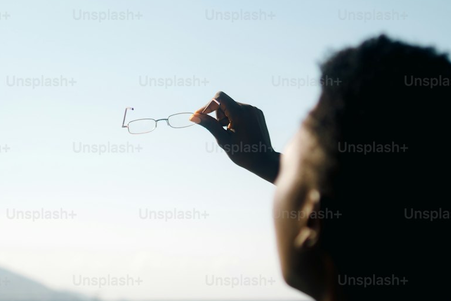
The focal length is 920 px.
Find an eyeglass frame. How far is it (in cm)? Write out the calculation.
Pixel: (163, 119)
Endpoints: (121, 127), (220, 105)
Size in pixels = sqrt((220 - 121)^2 + (127 - 105)^2) = 101 px
Real size: about 12.5 cm
Depth = focal length * real size / size in pixels = 920 * 12.5 / 101 = 113.9 cm
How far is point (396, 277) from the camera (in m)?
0.52
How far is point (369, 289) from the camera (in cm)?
52.6
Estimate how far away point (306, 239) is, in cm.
54.3
